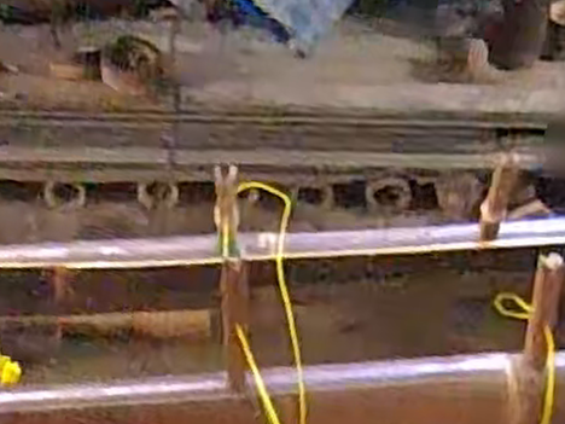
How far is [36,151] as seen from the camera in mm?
1537

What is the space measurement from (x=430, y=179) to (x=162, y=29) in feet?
1.650

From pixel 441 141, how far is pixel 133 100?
1.653 feet

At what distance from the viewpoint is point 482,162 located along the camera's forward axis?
5.147ft

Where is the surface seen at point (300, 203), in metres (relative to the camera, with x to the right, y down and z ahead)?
(0.028, -0.012, 1.580)

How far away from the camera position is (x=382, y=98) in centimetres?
155.1

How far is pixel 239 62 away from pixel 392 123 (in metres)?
0.275

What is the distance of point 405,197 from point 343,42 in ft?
0.901

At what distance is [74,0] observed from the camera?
142.3cm

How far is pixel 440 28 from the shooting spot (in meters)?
1.512

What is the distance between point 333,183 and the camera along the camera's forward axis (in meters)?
1.582

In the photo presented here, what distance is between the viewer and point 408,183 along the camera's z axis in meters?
1.586

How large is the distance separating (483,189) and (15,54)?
2.576 ft

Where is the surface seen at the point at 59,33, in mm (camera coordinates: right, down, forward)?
(-345, -274, 1455)

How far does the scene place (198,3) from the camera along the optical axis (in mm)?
1291

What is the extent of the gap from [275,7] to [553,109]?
1.757 ft

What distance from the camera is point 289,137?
5.072 feet

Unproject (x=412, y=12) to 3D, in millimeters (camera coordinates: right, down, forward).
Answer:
(199, -307, 1509)
